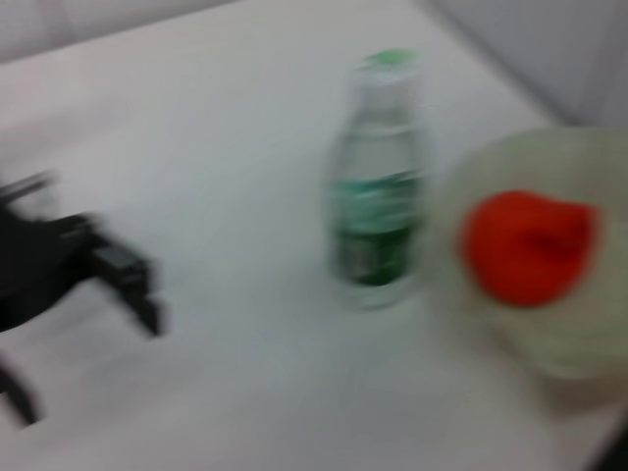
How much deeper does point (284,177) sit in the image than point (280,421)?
Around 14.8 cm
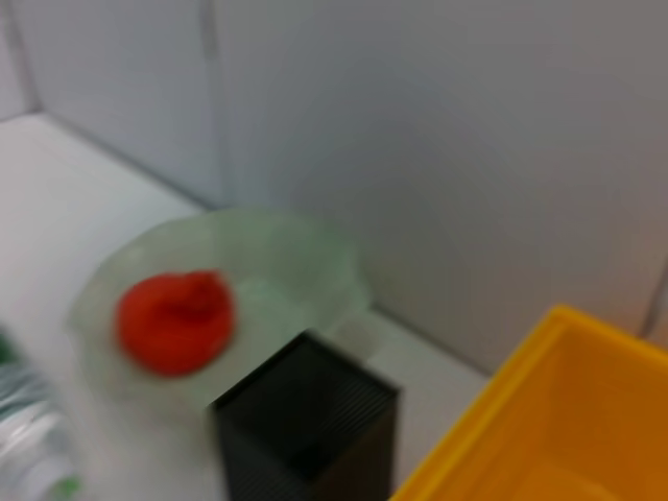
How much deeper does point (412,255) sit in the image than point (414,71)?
Around 7.9 cm
